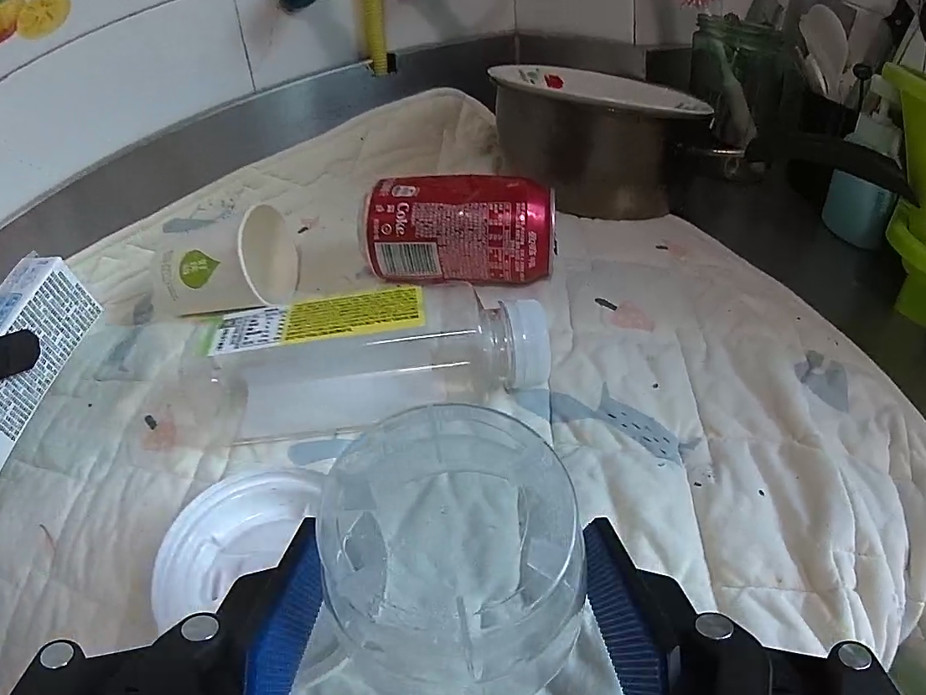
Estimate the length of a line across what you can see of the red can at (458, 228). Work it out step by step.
Physical size ≈ 10.9 cm
Edges: (360, 226), (553, 230)
Size in pixels = sqrt((553 - 360)^2 + (230 - 226)^2) = 193 px
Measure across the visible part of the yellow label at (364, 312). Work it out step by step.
Physical size ≈ 6.1 cm
Edges: (286, 325), (423, 304)
Size in pixels = sqrt((423 - 286)^2 + (325 - 304)^2) = 139 px
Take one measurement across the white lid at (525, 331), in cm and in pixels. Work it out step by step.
Physical size ≈ 3.9 cm
Edges: (522, 299), (532, 386)
Size in pixels = sqrt((532 - 522)^2 + (386 - 299)^2) = 88 px
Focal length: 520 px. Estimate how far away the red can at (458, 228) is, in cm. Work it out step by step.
Distance from the camera = focal length * physical size / size in pixels = 520 * 10.9 / 193 = 29.4 cm
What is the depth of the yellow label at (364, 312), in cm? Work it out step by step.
Distance from the camera = focal length * physical size / size in pixels = 520 * 6.1 / 139 = 22.8 cm
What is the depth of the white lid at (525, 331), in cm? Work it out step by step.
Distance from the camera = focal length * physical size / size in pixels = 520 * 3.9 / 88 = 23.0 cm
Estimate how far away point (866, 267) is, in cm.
32.5
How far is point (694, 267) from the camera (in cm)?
31.5
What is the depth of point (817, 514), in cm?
17.5
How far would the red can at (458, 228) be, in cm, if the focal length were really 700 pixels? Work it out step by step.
Distance from the camera = focal length * physical size / size in pixels = 700 * 10.9 / 193 = 39.5 cm
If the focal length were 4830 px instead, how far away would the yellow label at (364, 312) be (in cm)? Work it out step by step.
Distance from the camera = focal length * physical size / size in pixels = 4830 * 6.1 / 139 = 212.0 cm
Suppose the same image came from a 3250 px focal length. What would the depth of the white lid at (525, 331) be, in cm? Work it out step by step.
Distance from the camera = focal length * physical size / size in pixels = 3250 * 3.9 / 88 = 144.0 cm
